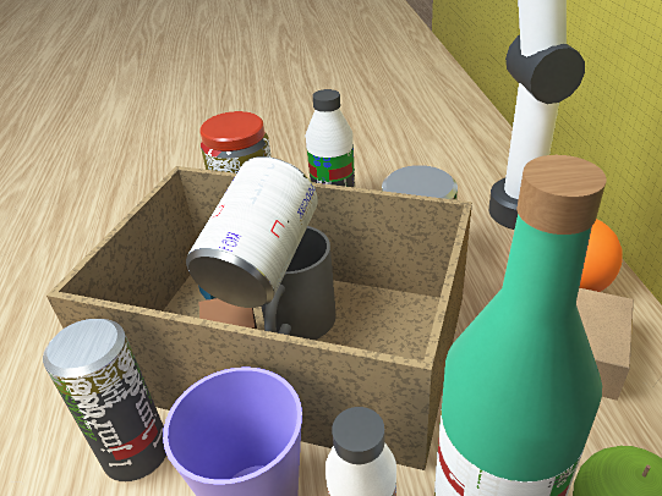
**Question:** dist the can @ (108,397) to pixel (315,403)?
1) 14.5 centimeters 2) 30.3 centimeters
**Answer:** 1

**Question:** Which is further into the scene, the can @ (108,397) or the bottle @ (329,142)?
1) the bottle 2) the can
**Answer:** 1

**Question:** how far away is pixel (218,345) from the camera in this shot
1) 43.4 centimeters 2) 64.5 centimeters 3) 29.3 centimeters
**Answer:** 1

**Question:** How far is pixel (315,403) from where the picture was taken?
1) 12.6 centimeters 2) 44.3 centimeters 3) 19.2 centimeters 4) 29.1 centimeters
**Answer:** 2

**Question:** How far does the camera sit from pixel (195,456)?
1) 41.2 centimeters 2) 282.6 centimeters 3) 78.3 centimeters 4) 148.8 centimeters
**Answer:** 1

